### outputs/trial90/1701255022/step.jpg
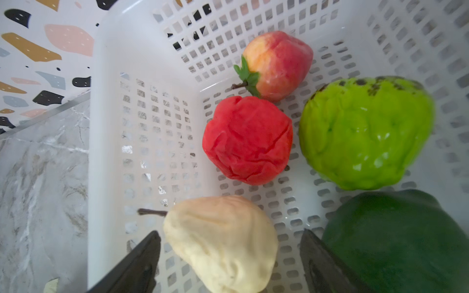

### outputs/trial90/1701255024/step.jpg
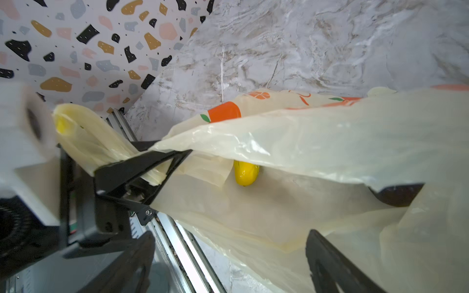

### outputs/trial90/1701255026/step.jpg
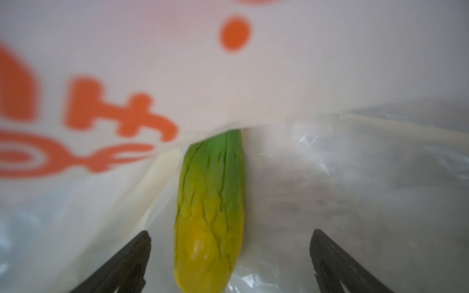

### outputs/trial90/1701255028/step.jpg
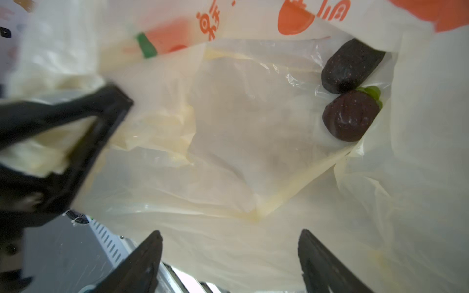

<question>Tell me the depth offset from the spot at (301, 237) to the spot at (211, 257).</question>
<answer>Roughly 16.7 cm</answer>
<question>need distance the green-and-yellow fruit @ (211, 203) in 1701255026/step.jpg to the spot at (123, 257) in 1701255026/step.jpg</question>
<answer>Roughly 5.2 cm</answer>
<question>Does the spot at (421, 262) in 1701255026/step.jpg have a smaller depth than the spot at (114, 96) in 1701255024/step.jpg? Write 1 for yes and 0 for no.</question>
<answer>1</answer>
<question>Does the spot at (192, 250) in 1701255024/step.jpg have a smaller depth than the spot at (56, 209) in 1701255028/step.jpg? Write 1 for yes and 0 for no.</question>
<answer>0</answer>
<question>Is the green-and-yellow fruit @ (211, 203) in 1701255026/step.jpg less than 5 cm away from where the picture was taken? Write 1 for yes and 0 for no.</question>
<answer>0</answer>
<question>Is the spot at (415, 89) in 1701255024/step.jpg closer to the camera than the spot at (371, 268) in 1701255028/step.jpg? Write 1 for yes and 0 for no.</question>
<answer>0</answer>
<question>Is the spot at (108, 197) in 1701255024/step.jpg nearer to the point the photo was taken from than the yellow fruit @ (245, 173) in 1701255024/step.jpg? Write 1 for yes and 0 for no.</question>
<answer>1</answer>
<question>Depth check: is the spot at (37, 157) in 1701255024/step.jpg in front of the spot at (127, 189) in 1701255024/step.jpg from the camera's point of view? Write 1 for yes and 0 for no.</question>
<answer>1</answer>
